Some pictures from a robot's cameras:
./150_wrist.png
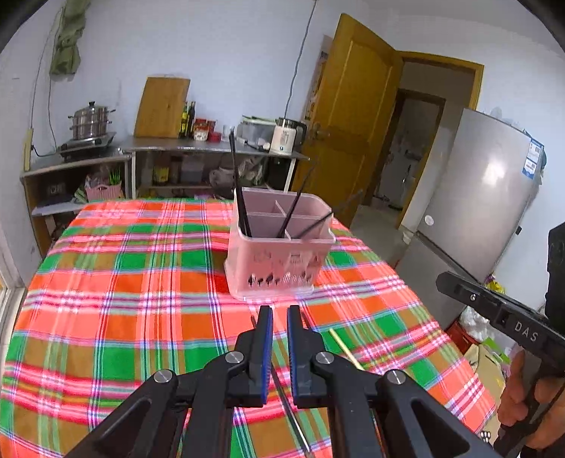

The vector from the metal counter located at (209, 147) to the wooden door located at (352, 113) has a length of one hundred fourteen centimetres.
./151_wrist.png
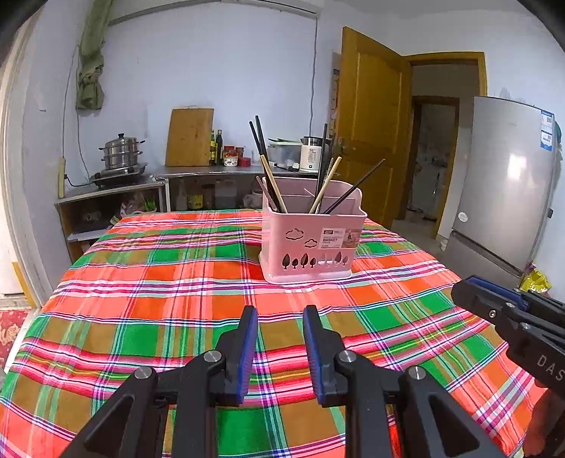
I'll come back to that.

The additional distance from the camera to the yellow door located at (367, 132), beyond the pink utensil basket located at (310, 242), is one hundred thirty-two centimetres.
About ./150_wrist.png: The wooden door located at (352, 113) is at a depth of one hundred sixty-three centimetres.
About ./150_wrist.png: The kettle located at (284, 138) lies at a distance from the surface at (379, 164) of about two hundred forty-seven centimetres.
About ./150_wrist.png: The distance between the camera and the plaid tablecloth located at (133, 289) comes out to twenty-nine centimetres.
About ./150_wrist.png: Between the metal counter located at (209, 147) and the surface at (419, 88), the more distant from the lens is the surface at (419, 88).
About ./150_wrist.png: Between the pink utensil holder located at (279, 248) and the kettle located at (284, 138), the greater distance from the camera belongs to the kettle.
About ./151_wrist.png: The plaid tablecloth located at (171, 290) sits twenty-nine centimetres from the camera.
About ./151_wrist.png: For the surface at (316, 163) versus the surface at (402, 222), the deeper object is the surface at (402, 222).
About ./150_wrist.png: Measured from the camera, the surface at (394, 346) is thirty-one centimetres away.
